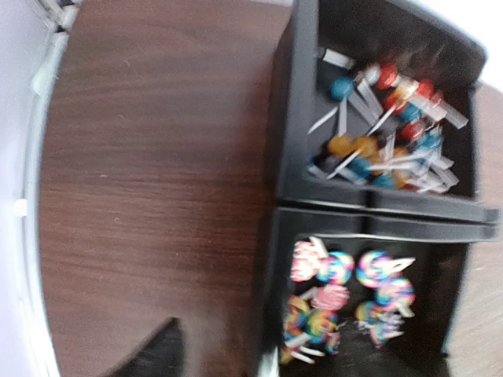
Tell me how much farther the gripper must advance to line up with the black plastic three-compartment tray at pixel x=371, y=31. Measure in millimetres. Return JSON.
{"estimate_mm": 100}
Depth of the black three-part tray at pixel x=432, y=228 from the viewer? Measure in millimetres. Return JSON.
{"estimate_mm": 98}
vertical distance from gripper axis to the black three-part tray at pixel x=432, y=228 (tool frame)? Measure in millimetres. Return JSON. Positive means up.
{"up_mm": 34}
